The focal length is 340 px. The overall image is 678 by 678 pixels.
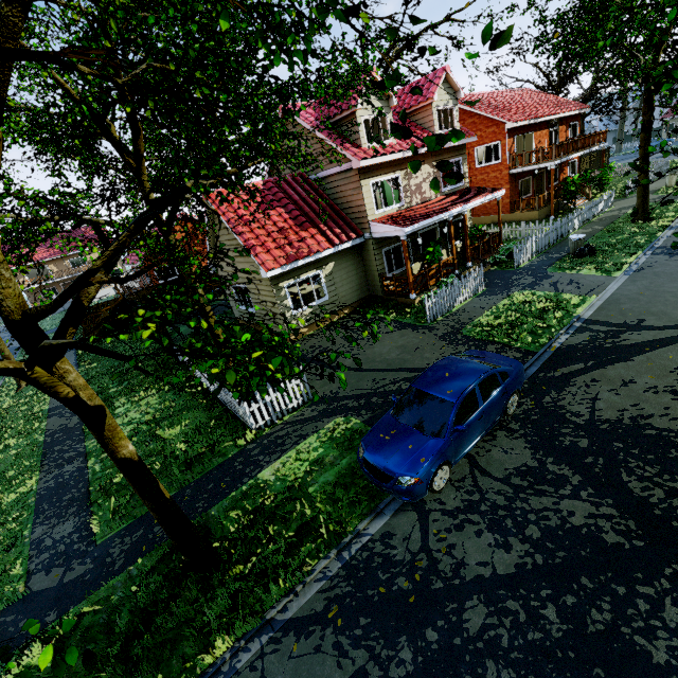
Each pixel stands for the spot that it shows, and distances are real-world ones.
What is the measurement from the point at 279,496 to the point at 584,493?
5.75 metres

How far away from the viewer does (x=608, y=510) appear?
5535 millimetres

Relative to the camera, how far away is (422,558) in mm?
5547

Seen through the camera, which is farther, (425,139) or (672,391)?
(672,391)

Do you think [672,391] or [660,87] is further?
[672,391]

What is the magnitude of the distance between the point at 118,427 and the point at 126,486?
5.06m

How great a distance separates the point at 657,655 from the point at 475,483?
2972 millimetres

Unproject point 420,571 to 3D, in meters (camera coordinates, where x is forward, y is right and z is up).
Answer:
(5.38, 1.29, -3.69)

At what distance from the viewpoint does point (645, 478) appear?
231 inches

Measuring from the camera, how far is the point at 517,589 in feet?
15.9

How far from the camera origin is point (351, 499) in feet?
22.5

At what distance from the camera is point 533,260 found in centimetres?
1744

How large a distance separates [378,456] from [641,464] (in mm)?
4706

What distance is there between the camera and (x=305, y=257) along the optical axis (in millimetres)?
13984

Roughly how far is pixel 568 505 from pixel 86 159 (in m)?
16.9

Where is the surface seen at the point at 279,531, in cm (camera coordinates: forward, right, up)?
(661, -117, -375)

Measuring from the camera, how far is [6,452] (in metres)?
12.0

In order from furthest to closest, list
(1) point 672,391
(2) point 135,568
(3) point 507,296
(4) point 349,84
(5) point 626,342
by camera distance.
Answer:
(3) point 507,296
(4) point 349,84
(5) point 626,342
(1) point 672,391
(2) point 135,568

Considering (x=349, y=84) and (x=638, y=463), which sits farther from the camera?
(x=349, y=84)

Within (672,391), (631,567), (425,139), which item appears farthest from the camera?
(672,391)

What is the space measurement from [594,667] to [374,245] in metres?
14.3

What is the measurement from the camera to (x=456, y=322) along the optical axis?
13.0 m

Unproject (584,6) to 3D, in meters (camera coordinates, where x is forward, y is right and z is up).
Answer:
(15.95, 11.54, 15.62)
